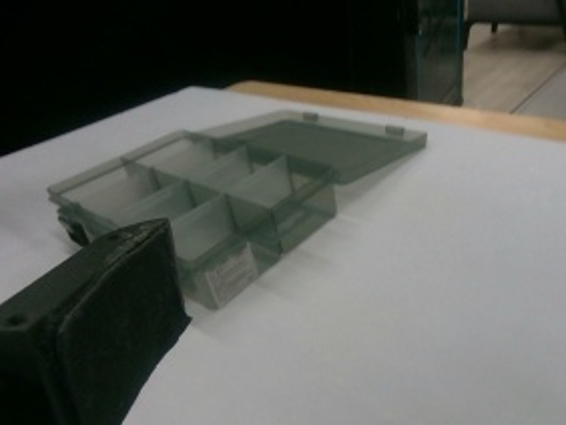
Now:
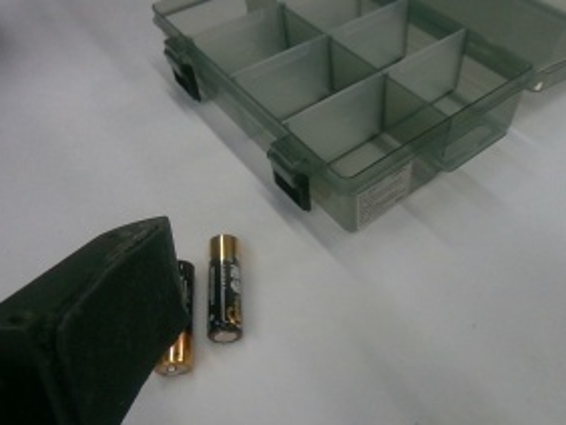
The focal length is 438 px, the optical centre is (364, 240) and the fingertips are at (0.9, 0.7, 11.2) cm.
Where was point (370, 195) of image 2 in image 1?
[219, 275]
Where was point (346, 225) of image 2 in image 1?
[209, 305]
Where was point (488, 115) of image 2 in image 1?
[306, 204]
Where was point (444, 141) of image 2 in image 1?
[273, 228]
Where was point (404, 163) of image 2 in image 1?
[241, 247]
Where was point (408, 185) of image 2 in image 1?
[254, 266]
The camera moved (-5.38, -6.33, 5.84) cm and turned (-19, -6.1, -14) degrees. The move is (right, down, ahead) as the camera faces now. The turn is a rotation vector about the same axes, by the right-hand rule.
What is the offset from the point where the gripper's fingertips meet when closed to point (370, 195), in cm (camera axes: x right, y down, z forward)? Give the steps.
Same point in image 1: (219, 275)
Lens distortion: small
With the camera's turn undone = (219, 275) rotated by (19, 6.1, 14) degrees = (278, 98)
Shift in y = 98 - 195 = -97 px
Pixels from centre = 98 - 240 = -142 px
Depth = (focal length * move down - pixels from centre * move ahead) / shift = (438 * (-6.33) - (-142) * 5.84) / (-97) = (-2772.54 - (-829.28)) / (-97) = -1943.26 / (-97) = 20.0 cm
Right of the camera = (x - centre x) * depth / focal length = (370 - 364) * 20.0 / 438 = 0.3 cm
Down from the camera = (y - centre y) * depth / focal length = (195 - 240) * 20.0 / 438 = -2.1 cm
Offset = (right, down, depth) - fingertips = (0.3, -2.1, 20.0) - (0.9, 0.7, 11.2) = (-0.6, -2.8, 8.8) cm
Is that point where the fingertips would close? no
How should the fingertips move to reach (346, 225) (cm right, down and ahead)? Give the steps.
Same point in image 1: (209, 305)
Lens distortion: small
With the camera's turn undone = (209, 305) rotated by (19, 6.1, 14) degrees = (264, 126)
Shift in y = 126 - 225 = -99 px
Pixels from centre = 126 - 240 = -114 px
Depth = (focal length * move down - pixels from centre * move ahead) / shift = (438 * (-6.33) - (-114) * 5.84) / (-99) = (-2772.54 - (-665.76)) / (-99) = -2106.78 / (-99) = 21.3 cm
Right of the camera = (x - centre x) * depth / focal length = (346 - 364) * 21.3 / 438 = -0.9 cm
Down from the camera = (y - centre y) * depth / focal length = (225 - 240) * 21.3 / 438 = -0.7 cm
Offset = (right, down, depth) - fingertips = (-0.9, -0.7, 21.3) - (0.9, 0.7, 11.2) = (-1.8, -1.4, 10.1) cm
Is that point where the fingertips would close? no
